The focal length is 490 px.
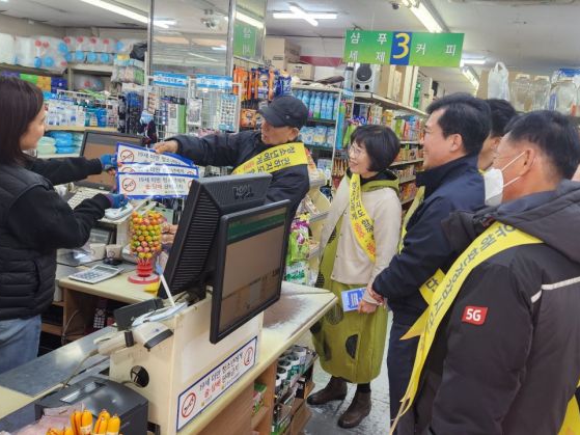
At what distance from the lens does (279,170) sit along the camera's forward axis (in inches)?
122

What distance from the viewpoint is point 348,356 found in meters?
2.99

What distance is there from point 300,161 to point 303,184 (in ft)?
0.48

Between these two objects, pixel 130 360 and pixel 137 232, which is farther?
pixel 137 232

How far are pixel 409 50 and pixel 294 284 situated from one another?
6392 millimetres

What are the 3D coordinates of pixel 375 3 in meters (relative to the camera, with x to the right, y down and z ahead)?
(1.50, -3.77, 8.65)

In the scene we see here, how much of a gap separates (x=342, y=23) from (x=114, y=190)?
866 centimetres

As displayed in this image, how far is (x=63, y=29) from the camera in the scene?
13.0m

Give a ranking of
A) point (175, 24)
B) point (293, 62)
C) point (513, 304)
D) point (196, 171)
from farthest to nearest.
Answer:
point (293, 62) > point (175, 24) > point (196, 171) > point (513, 304)

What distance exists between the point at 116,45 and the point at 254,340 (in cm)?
970

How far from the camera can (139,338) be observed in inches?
52.1

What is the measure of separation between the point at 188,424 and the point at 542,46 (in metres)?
11.7

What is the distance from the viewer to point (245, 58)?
4578 millimetres

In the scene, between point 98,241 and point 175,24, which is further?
point 175,24

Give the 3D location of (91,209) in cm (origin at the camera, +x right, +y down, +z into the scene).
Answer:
(-86, -4, 222)

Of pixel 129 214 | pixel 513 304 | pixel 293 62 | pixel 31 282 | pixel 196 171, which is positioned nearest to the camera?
pixel 513 304

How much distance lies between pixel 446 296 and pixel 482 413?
0.34 m

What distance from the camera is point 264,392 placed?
218cm

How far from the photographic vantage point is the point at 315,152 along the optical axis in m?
5.79

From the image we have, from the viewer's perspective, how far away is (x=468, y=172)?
7.17 feet

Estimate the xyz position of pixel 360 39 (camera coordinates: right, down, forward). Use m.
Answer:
(1.20, -3.02, 8.35)

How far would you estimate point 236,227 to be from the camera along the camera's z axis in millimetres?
1344
